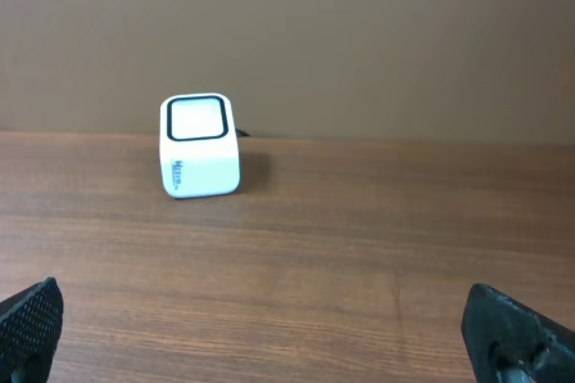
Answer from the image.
Operator: Say the depth of the white rounded-rectangular scanner.
a: 497 millimetres
b: 2388 millimetres
c: 227 millimetres
d: 1089 millimetres
Robot: a
Operator: How wide does the hand have to open to take the white rounded-rectangular scanner?
a: 90 millimetres
b: 47 millimetres
Robot: a
